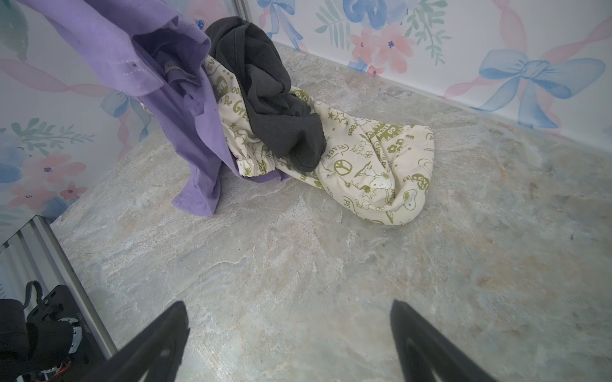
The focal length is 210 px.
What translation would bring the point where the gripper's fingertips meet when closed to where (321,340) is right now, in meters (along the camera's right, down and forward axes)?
(0.046, 0.149, 0.210)

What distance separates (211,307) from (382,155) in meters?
0.38

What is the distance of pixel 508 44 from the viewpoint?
13.88 inches

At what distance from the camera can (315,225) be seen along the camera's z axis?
377mm

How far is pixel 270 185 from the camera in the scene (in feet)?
1.40

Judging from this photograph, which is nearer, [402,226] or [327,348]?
[327,348]

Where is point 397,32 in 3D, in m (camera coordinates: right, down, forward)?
(0.221, -0.306, 0.440)

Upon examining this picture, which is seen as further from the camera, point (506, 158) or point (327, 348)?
point (506, 158)

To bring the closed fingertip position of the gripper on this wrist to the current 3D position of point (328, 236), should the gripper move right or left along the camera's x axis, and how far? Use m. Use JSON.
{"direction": "right", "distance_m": 0.066}

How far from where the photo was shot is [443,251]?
327 mm

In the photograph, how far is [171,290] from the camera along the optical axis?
0.37 metres

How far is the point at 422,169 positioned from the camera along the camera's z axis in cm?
34.9

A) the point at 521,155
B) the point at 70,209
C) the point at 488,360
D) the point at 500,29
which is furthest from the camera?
the point at 70,209

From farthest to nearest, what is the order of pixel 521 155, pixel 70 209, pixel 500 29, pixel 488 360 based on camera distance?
1. pixel 70 209
2. pixel 521 155
3. pixel 500 29
4. pixel 488 360

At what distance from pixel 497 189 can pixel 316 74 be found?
0.44 meters

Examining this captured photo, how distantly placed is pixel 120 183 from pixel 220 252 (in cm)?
31.2

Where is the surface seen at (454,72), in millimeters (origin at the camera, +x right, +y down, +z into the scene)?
(328, -222, 426)

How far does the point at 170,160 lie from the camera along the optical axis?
50.0 centimetres

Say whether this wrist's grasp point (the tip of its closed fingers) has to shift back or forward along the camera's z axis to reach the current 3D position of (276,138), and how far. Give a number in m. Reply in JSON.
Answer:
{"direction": "forward", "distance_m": 0.222}

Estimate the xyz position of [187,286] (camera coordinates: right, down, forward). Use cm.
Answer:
(-17.6, 15.5, 36.9)

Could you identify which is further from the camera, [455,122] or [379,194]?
[455,122]

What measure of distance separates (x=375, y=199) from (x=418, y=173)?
0.09m

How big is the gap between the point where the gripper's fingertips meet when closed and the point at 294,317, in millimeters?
262

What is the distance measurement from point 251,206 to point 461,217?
35.9 centimetres

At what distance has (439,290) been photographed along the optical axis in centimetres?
30.7

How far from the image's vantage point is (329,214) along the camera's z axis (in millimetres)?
383

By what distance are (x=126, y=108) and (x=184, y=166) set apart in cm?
23.2
